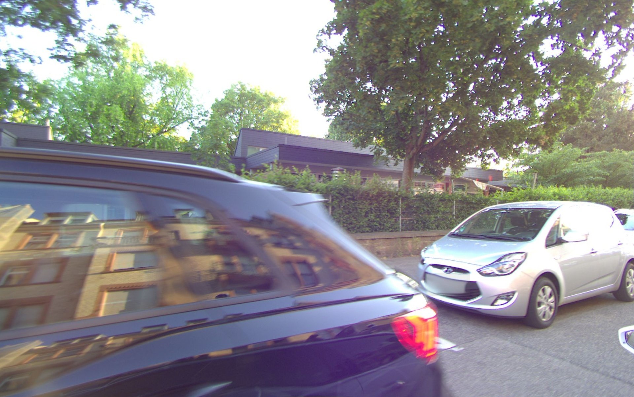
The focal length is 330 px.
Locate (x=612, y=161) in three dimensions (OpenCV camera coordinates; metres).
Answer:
(21.60, -2.77, 23.96)

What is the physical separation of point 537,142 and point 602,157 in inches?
631

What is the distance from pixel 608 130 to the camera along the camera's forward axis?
120ft

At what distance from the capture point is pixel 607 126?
38613 millimetres

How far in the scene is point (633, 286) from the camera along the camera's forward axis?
223 inches

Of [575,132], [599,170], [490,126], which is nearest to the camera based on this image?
[490,126]

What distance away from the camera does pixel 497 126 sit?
40.1 feet

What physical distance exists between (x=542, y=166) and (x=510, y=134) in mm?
12904

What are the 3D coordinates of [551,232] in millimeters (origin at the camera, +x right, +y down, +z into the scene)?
(3161, 417, 4424)

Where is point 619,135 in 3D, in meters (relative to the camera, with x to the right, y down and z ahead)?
(32.93, -6.93, 35.66)

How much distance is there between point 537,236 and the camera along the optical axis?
4369 mm

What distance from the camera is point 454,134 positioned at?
37.4ft

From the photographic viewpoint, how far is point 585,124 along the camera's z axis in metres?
34.2

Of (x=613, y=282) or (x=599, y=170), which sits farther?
(x=599, y=170)

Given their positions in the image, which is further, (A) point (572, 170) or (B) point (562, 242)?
(A) point (572, 170)

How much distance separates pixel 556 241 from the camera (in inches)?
178

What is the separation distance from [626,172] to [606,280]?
29.6 meters

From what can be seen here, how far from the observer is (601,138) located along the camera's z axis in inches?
1357

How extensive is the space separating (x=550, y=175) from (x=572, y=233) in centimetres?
2061

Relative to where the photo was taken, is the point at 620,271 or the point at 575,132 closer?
the point at 620,271

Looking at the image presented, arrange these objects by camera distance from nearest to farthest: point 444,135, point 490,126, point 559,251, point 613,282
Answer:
point 559,251 → point 613,282 → point 490,126 → point 444,135

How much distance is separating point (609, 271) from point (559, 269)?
5.19ft

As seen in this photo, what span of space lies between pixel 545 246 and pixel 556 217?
537mm
